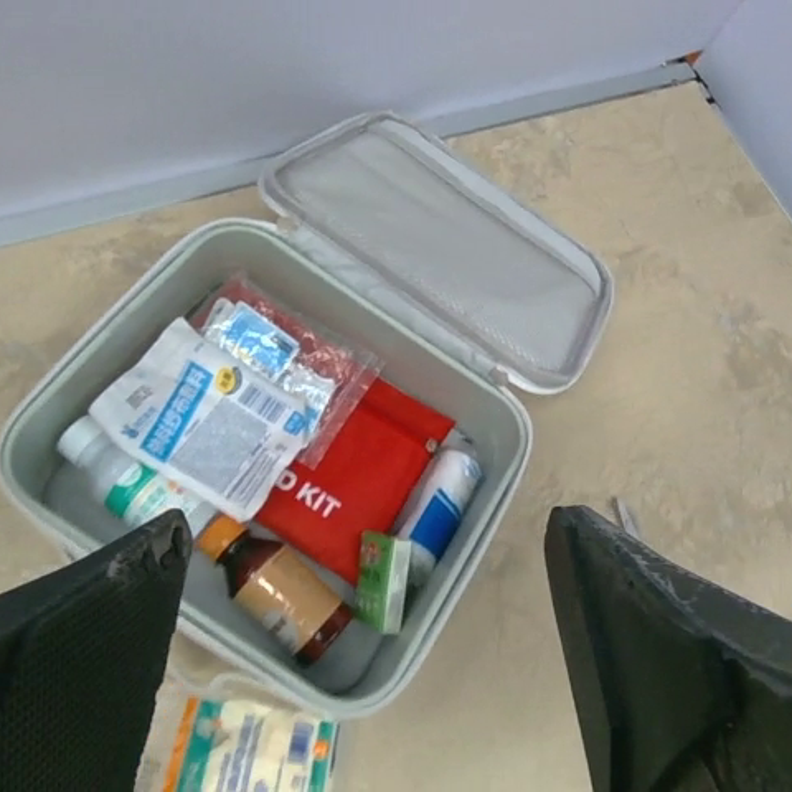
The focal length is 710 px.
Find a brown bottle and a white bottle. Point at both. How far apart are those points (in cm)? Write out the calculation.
Brown bottle: at (278, 589), depth ~ 40.7 cm
White bottle: at (137, 495), depth ~ 40.5 cm
Gap in the image plane ~ 9.7 cm
Depth gap = 40.7 - 40.5 = 0.2 cm
Distance = sqrt(gap in the image plane**2 + depth gap**2) = sqrt(9.7**2 + 0.2**2) = 9.7 cm
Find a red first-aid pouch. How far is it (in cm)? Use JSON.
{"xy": [337, 499], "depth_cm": 46.0}
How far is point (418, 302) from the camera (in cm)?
45.5
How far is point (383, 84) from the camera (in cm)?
58.9
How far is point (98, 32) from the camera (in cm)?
42.0
